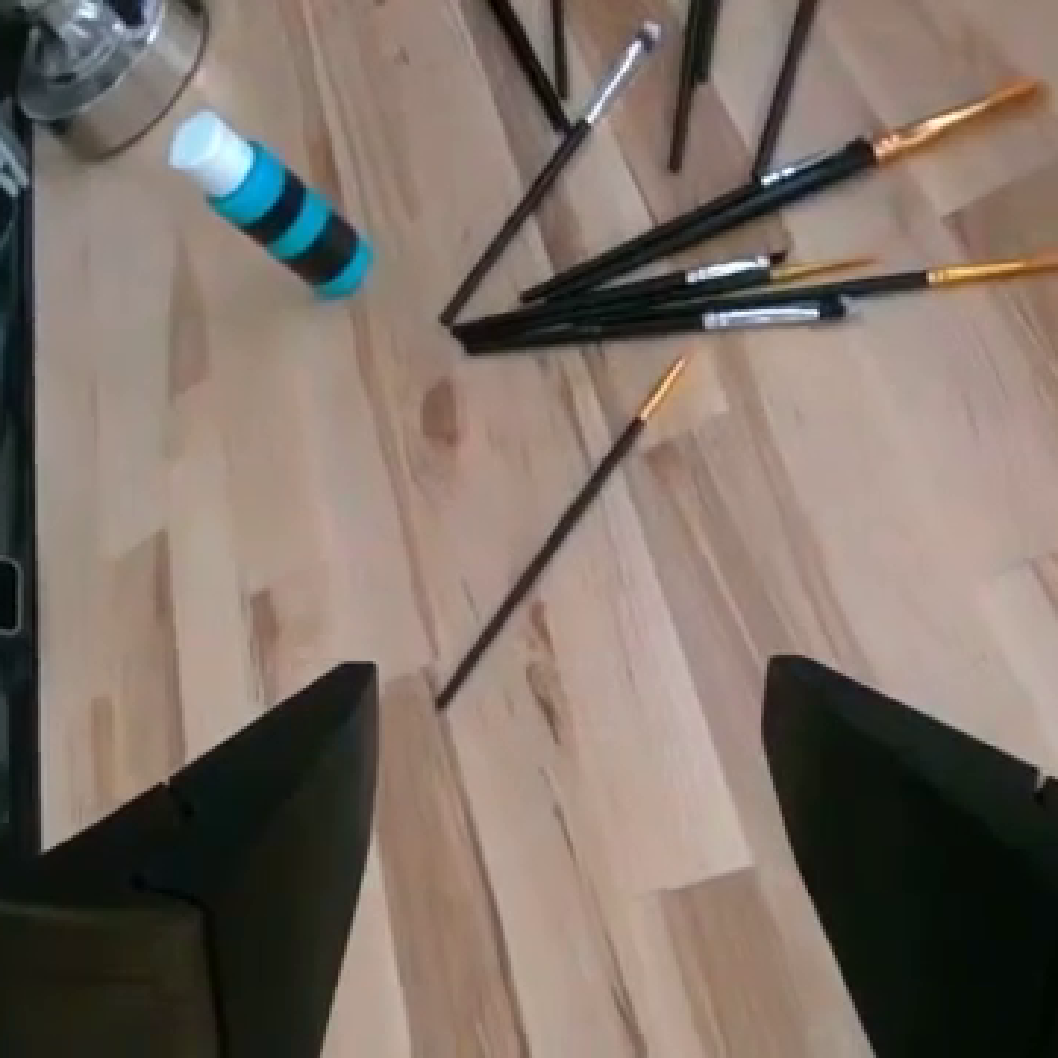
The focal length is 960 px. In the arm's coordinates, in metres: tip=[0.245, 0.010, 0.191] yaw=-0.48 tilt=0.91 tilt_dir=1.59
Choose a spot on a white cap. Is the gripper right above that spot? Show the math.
White cap: at (216, 151)
Where the gripper would land: (910, 837)
Error right in the image ~ -0.197 m
Error up in the image ~ 0.257 m
Image right, in the arm's axes = (cos(yaw), sin(yaw)) = (cos(-0.48), sin(-0.48)) = (0.887, -0.462)
Image up, in the arm's axes = (-sin(yaw), cos(yaw)) = (0.462, 0.887)
Move = error right * image right + error up * image up = -0.197 * (0.887, -0.462) + 0.257 * (0.462, 0.887) = (-0.056, 0.319) m
Goal = tip + move = (0.245, 0.010) + (-0.056, 0.319) = (0.189, 0.329) m
Length of the move = sqrt((-0.056)**2 + 0.319**2) = 0.324 m
Lined up (within 0.02 m)? 0.324 >= 0.02, so no
